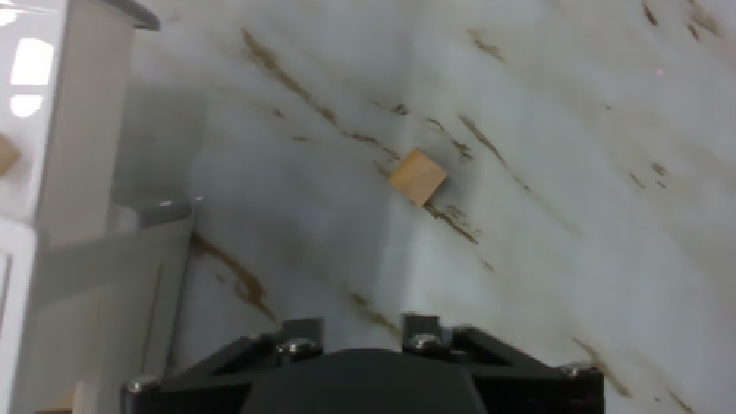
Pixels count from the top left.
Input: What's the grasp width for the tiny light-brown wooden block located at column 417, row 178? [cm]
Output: 2.8
